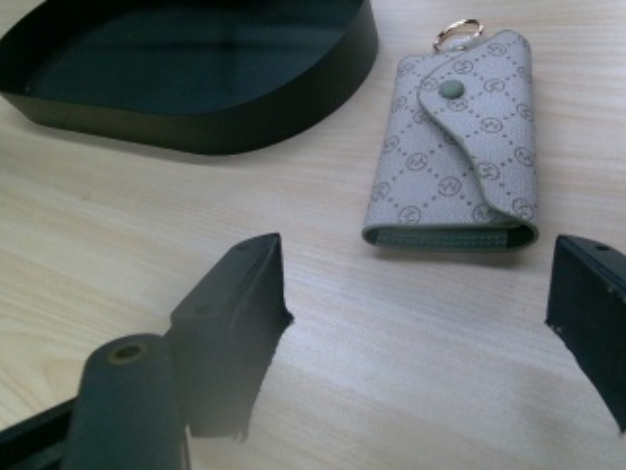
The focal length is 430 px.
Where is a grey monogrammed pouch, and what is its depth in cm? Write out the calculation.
Pixel: (452, 202)
Edge pixels: (384, 140), (533, 140)
Size in the image = 533 − 384 = 149 px
Physical size ≈ 5.9 cm
Distance from the camera = focal length × physical size ÷ size in the image = 430 × 5.9 ÷ 149 = 17.0 cm
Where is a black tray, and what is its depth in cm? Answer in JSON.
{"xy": [208, 75], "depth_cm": 27.5}
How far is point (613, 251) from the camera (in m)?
0.09
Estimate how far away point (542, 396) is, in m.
0.13
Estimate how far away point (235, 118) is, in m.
0.21
